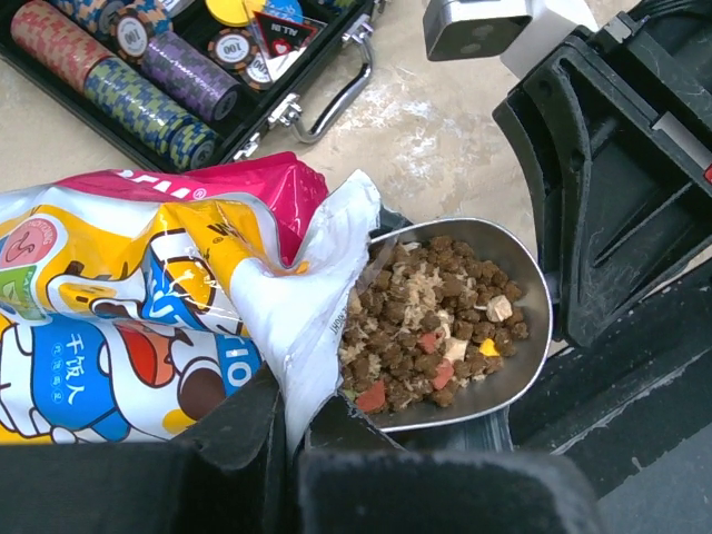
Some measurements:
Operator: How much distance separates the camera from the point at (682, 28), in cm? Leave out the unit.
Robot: 21.2
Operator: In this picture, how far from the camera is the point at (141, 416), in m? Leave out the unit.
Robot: 0.153
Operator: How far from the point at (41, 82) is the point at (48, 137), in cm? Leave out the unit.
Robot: 4.0
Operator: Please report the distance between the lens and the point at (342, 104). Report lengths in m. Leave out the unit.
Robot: 0.406
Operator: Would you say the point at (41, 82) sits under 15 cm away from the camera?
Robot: no
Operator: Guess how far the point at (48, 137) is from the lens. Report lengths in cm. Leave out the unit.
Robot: 35.9
